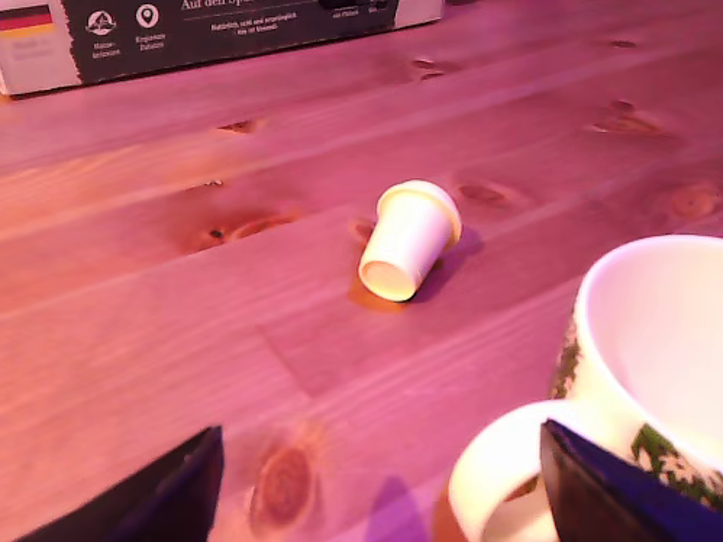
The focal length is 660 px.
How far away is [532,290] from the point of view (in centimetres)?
28.3

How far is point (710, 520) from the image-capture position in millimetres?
89

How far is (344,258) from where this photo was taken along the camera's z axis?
288mm

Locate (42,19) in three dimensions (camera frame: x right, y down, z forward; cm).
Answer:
(-16.6, -13.1, 34.5)

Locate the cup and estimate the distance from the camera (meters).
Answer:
(697, 380), 0.199 meters

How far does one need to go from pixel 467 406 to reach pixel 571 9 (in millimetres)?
431

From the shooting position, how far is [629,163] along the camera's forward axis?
37.1cm

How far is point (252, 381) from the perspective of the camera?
23.3cm

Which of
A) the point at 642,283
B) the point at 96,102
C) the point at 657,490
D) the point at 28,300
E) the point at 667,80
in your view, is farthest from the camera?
the point at 667,80

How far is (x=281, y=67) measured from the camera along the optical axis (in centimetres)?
42.4

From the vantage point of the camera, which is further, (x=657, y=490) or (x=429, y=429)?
(x=429, y=429)

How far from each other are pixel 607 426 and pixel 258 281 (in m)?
0.159

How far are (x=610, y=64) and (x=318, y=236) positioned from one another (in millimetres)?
288

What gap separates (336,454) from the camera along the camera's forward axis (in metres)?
0.213

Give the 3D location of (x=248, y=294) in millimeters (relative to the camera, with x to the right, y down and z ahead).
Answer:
(-46, 10, 266)

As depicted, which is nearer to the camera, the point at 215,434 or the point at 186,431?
the point at 215,434

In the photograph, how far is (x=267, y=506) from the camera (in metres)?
0.197

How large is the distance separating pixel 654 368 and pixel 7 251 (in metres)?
0.249
